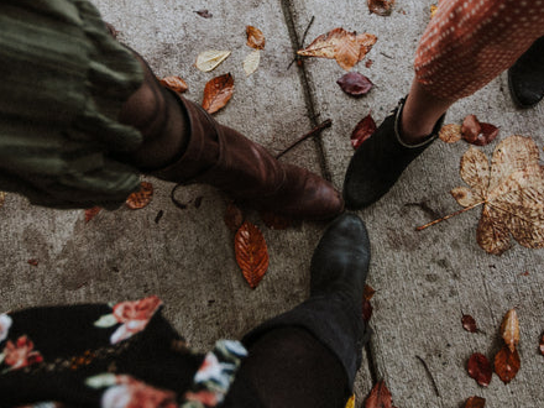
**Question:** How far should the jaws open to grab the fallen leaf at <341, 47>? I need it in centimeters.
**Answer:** Around 7.7 cm, I'd say.

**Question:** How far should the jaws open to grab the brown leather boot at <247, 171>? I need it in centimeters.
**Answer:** Around 8.6 cm, I'd say.

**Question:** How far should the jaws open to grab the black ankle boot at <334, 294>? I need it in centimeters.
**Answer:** Around 8.2 cm, I'd say.

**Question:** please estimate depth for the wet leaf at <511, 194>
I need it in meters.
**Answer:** That's 1.119 m.

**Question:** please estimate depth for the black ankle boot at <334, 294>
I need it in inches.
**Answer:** I'd say 38.6 in.

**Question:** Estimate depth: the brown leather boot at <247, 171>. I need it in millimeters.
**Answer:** The brown leather boot at <247, 171> sits about 931 mm away.

